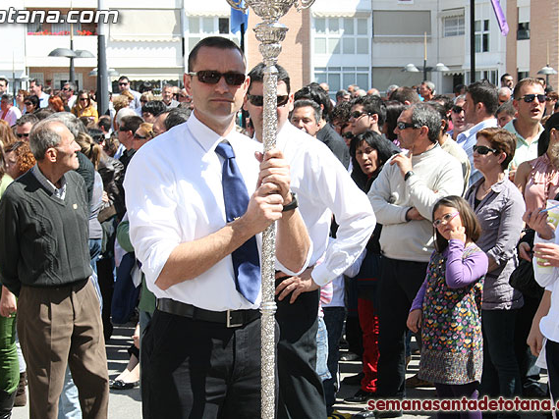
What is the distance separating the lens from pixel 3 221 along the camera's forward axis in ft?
17.9

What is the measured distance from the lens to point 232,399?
11.5 ft

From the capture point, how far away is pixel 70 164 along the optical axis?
5.71 meters

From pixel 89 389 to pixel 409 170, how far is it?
2.70m

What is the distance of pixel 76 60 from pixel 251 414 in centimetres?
4961

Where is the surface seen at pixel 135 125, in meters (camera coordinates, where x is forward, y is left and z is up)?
(9.87, 1.64, 0.96)

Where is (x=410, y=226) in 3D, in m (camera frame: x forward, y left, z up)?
(6.32, -0.95, -0.12)

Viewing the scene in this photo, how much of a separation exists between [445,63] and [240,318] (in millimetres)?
49730

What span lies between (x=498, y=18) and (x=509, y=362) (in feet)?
44.6

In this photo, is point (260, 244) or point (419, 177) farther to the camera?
point (419, 177)

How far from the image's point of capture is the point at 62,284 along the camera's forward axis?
5.50 metres

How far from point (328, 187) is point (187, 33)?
154 ft

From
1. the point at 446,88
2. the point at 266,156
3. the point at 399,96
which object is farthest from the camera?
the point at 446,88

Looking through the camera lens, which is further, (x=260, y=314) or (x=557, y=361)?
(x=557, y=361)

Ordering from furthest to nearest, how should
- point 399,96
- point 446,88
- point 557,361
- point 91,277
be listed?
point 446,88 → point 399,96 → point 91,277 → point 557,361

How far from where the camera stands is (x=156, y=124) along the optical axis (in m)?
8.32

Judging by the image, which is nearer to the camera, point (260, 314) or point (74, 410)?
point (260, 314)

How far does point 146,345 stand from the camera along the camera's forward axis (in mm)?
3548

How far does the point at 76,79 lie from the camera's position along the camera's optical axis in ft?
169

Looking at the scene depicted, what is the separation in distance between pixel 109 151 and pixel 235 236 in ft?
25.3

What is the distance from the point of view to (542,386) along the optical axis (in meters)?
7.14

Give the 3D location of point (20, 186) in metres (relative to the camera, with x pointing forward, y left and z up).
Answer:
(5.50, 1.64, 0.14)

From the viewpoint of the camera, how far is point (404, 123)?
648cm
